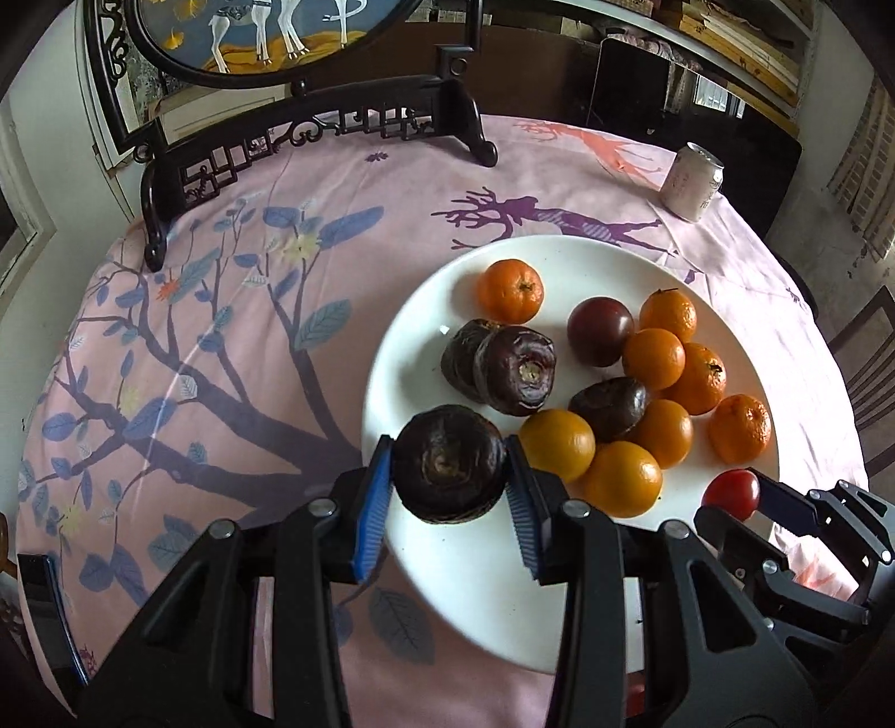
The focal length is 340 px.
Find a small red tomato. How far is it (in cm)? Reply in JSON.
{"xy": [725, 494], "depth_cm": 11.1}
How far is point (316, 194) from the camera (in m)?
0.289
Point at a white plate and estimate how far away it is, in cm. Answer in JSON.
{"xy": [467, 569], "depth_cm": 12.6}
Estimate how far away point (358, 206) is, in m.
0.277
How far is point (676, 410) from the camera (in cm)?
14.5
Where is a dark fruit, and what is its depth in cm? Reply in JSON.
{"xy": [448, 453], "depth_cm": 10.9}
